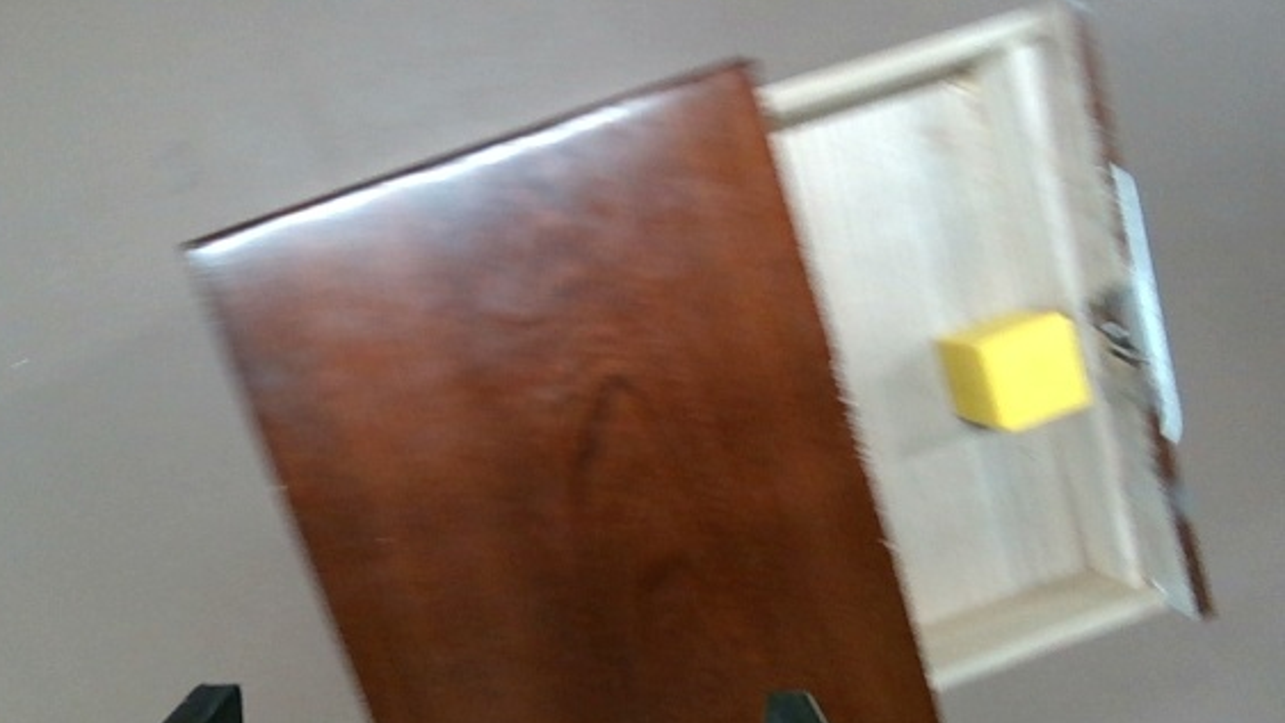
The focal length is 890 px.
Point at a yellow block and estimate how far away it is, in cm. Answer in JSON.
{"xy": [1014, 368], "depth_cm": 45.1}
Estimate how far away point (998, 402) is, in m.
0.453
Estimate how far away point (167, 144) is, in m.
0.567
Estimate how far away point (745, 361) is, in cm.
39.3
